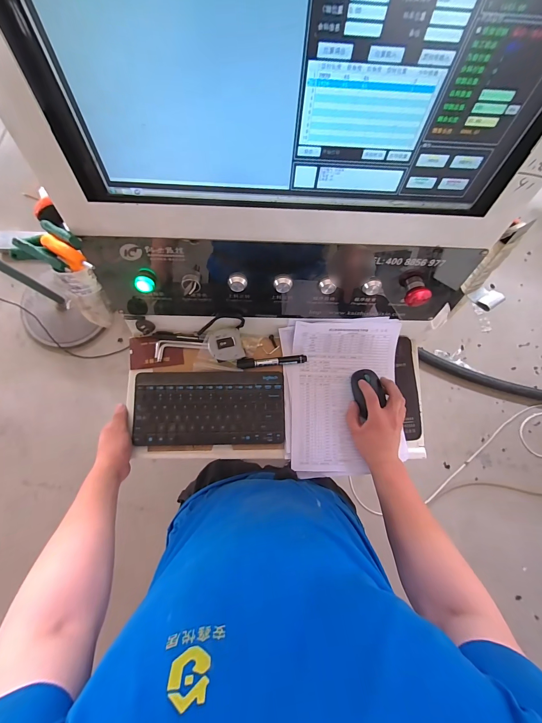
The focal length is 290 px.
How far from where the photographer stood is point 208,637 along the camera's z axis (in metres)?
0.215

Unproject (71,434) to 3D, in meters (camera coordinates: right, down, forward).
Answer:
(-0.961, 0.353, 1.413)

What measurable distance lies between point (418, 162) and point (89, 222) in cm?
41.3

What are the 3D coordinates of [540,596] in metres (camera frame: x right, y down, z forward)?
(1.334, 1.166, 1.454)

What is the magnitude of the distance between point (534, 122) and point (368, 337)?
353 mm

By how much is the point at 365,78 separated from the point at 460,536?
1.859 metres

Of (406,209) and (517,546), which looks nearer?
(406,209)

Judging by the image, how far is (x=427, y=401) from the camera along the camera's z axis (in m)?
1.510

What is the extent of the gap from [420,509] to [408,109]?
530mm

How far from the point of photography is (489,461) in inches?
58.98

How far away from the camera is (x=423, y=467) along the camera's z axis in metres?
1.489

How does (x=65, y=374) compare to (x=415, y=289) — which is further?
(x=65, y=374)

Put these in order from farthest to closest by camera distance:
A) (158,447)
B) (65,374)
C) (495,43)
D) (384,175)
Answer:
(65,374) → (158,447) → (384,175) → (495,43)

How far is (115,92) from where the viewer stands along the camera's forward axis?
0.296m

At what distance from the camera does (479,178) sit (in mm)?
361

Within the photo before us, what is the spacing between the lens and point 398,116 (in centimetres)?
30.4

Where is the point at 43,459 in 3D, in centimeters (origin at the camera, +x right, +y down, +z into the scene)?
(-106.5, 46.0, 137.4)

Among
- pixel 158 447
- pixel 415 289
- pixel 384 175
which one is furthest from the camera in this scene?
pixel 158 447

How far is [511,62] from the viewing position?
267 millimetres

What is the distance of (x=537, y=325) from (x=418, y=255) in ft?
5.695

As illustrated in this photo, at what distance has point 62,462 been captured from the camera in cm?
139.2

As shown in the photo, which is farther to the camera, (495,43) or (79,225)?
(79,225)

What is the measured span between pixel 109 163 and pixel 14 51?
104 millimetres
